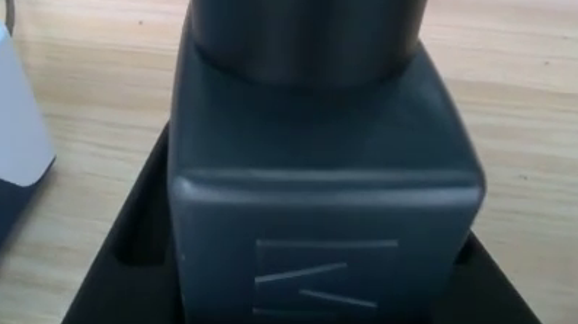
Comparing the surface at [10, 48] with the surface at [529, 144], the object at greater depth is the surface at [529, 144].
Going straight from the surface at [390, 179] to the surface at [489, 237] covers 15.5 centimetres.
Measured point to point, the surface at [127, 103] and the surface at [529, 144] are 19.6 centimetres apart.
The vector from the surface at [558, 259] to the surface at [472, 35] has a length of 16.5 centimetres.
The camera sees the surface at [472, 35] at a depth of 30.8 centimetres.
